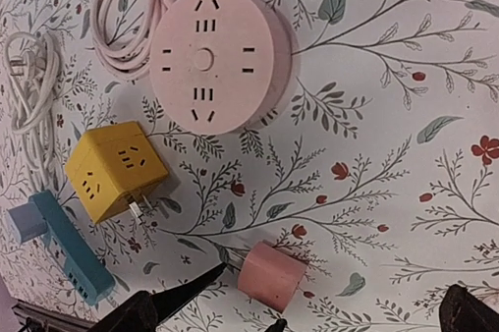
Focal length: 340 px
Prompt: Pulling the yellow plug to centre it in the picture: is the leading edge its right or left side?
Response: Right

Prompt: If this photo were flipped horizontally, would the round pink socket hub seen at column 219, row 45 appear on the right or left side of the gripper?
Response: Right

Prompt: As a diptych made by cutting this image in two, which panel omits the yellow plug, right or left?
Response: Right

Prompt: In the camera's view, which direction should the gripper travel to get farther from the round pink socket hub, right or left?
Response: Right

